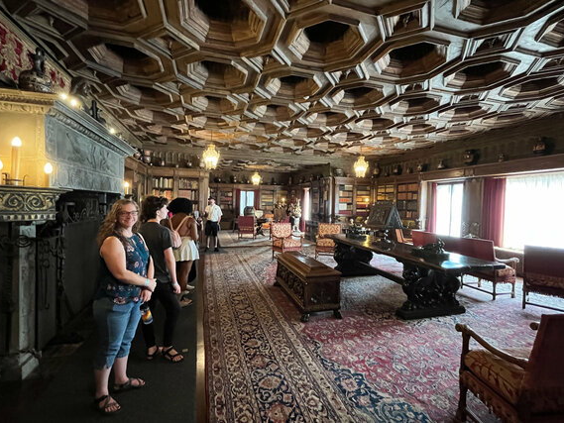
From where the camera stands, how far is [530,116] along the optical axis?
16.9 feet

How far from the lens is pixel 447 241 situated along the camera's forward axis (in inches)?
206

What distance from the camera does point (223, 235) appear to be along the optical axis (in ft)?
38.0

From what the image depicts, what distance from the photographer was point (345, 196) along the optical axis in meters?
10.2

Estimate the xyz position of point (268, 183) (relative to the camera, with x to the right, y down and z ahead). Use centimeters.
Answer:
(-71, -144, 1392)

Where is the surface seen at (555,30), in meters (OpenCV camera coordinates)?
(2.83, -1.88, 2.71)

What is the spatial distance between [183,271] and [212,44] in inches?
113

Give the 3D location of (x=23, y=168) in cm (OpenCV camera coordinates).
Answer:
(-199, -33, 210)

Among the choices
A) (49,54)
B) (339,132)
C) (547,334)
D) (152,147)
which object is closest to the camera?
(547,334)

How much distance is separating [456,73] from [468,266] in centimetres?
280

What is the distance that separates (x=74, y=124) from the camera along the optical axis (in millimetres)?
2488

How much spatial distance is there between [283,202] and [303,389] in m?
11.8

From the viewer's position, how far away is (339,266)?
5601 millimetres

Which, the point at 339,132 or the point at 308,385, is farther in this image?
the point at 339,132

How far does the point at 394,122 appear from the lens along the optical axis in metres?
5.77

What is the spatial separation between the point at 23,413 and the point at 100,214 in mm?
2578

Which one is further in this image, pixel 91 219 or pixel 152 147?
pixel 152 147

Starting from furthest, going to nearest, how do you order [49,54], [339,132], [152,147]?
[152,147] > [339,132] > [49,54]

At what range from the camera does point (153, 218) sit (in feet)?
8.02

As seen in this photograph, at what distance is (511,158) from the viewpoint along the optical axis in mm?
5858

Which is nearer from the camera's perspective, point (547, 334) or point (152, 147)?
point (547, 334)

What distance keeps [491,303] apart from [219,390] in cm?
412

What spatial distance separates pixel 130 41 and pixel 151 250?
2275 millimetres
